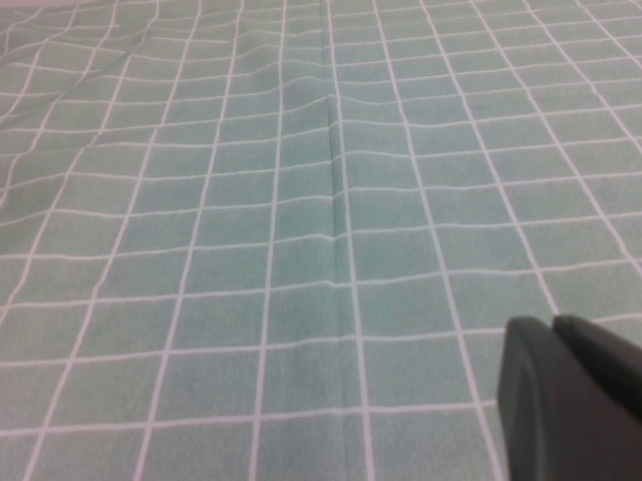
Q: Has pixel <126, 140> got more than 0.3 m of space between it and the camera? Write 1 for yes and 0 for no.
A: 1
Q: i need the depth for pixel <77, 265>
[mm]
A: In this image, the depth of pixel <77, 265> is roughly 355 mm.
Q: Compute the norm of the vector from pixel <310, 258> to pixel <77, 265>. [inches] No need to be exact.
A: Between pixel <310, 258> and pixel <77, 265>, the distance is 5 in.
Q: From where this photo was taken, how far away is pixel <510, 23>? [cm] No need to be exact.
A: From where the picture was taken, pixel <510, 23> is about 54 cm away.
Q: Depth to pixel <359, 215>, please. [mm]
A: The distance between the lens and pixel <359, 215> is 358 mm.
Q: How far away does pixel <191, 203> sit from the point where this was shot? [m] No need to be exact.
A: In this image, the depth of pixel <191, 203> is roughly 0.39 m.
